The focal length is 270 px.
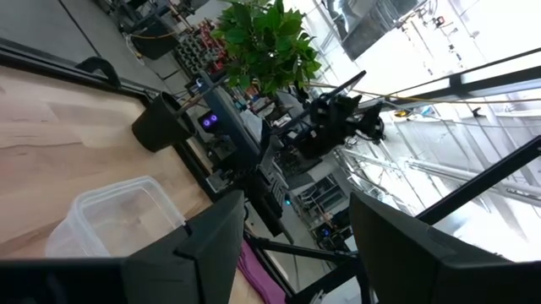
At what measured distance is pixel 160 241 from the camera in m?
0.065

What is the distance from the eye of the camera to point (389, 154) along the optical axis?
464.6 cm

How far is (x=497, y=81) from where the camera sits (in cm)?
193.2

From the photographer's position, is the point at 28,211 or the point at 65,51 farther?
the point at 65,51

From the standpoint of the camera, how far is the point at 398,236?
71mm

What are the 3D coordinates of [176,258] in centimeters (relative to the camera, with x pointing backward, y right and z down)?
(-5.7, -2.0, 2.2)

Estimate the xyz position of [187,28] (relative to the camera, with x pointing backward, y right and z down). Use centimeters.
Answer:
(-376.8, -118.6, -175.4)

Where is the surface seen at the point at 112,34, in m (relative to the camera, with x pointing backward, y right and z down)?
(-3.171, -1.873, -1.413)

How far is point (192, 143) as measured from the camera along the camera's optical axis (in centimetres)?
84.7

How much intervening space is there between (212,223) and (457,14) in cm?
362.1

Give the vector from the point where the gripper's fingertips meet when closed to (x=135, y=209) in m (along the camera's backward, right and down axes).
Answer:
(-0.271, -0.202, 0.058)

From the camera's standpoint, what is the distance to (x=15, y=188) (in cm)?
29.1

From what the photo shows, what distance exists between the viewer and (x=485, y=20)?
8.439 ft

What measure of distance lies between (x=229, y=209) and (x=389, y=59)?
4.330 metres

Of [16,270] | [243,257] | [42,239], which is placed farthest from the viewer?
[243,257]

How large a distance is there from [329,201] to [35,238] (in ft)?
13.644

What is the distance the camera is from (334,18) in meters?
4.348

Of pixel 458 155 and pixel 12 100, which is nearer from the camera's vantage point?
pixel 12 100

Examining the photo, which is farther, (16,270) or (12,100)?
(12,100)

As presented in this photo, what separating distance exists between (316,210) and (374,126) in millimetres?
3782

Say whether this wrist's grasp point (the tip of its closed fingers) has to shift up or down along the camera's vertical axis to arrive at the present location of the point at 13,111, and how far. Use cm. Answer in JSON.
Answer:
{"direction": "up", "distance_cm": 7.6}

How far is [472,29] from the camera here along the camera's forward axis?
106.73 inches

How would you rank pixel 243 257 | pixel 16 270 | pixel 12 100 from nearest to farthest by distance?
1. pixel 16 270
2. pixel 12 100
3. pixel 243 257

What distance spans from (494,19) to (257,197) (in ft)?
9.986

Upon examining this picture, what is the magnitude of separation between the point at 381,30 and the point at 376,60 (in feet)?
1.786

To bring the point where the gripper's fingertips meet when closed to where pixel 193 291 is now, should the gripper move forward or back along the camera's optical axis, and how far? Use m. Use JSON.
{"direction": "back", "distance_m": 0.053}

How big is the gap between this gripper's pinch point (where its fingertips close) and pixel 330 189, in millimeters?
4281
